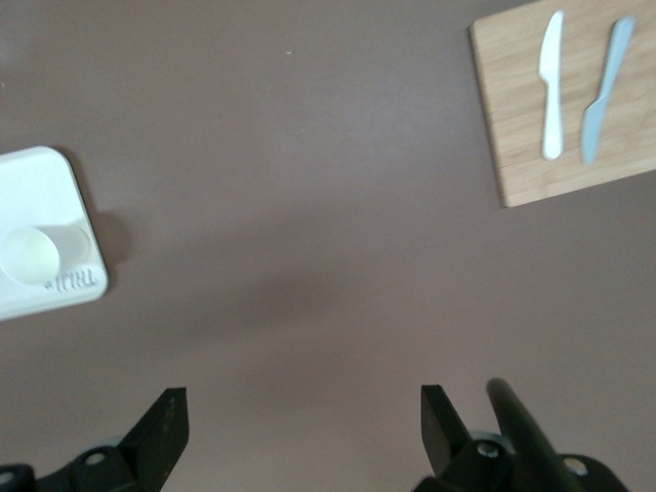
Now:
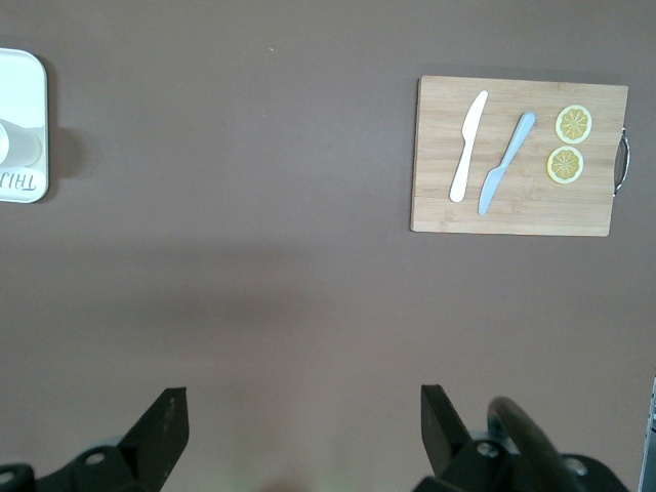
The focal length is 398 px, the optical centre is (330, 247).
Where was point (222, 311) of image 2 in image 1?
[320, 351]
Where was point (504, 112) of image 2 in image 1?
[589, 29]
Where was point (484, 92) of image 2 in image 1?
[557, 14]
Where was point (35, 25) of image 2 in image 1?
[42, 115]
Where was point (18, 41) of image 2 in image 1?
[31, 138]
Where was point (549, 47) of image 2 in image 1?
out of view
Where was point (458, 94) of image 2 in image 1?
[524, 29]
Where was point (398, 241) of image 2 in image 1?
[493, 223]
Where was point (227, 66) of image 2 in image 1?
[246, 88]
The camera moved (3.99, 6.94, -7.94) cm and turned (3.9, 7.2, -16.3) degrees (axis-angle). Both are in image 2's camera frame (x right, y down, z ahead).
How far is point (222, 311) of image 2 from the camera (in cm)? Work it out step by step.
In image 1: (320, 351)
Lens distortion: small
Corrected for the turn = (320, 351) rotated by (-3.9, -7.2, 16.3) degrees = (236, 368)
Parallax in y = 368 - 311 = 57 px
Pixels from centre = 368 - 247 = 121 px
Depth = (focal length × move down - pixels from centre × move ahead) / parallax = (398 × 6.94 - 121 × (-7.94)) / 57 = (2762.12 - (-960.74)) / 57 = 3722.86 / 57 = 65.3 cm
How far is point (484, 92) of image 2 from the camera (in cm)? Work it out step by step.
In image 1: (557, 14)
Lens distortion: small
Corrected for the turn = (557, 14) rotated by (-3.9, -7.2, 16.3) degrees = (536, 121)
Parallax in x = 536 - 484 = 52 px
Pixels from centre = 536 - 330 = 206 px
Depth = (focal length × move right - pixels from centre × move ahead) / parallax = (398 × 3.99 - 206 × (-7.94)) / 52 = (1588.02 - (-1635.64)) / 52 = 3223.66 / 52 = 62.0 cm
